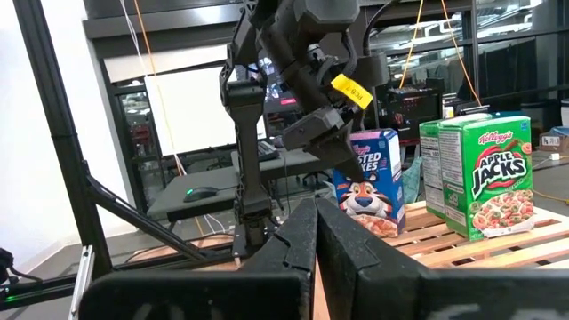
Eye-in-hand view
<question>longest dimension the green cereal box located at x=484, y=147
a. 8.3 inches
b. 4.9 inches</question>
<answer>b</answer>
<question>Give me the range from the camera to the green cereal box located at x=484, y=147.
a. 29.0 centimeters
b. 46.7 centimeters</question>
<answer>a</answer>
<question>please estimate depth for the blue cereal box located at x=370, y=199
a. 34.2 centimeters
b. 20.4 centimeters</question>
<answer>a</answer>
